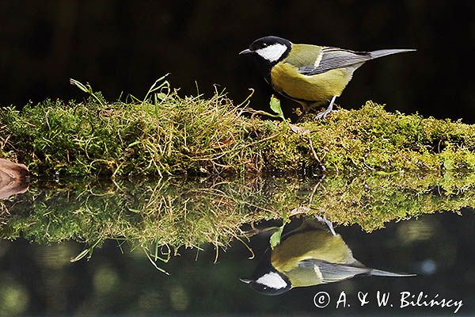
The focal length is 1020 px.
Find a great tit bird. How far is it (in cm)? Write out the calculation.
Location: (309, 70)
Edge pixels: (239, 54), (412, 51)
Size in pixels = √((412 - 239)² + (54 - 51)²) = 173 px
Physical size ≈ 13.5 cm
Depth = focal length · physical size / size in pixels = 1020 · 13.5 / 173 = 79.6 cm
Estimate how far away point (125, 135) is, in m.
0.72
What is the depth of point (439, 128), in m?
0.78
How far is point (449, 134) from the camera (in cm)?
77.4
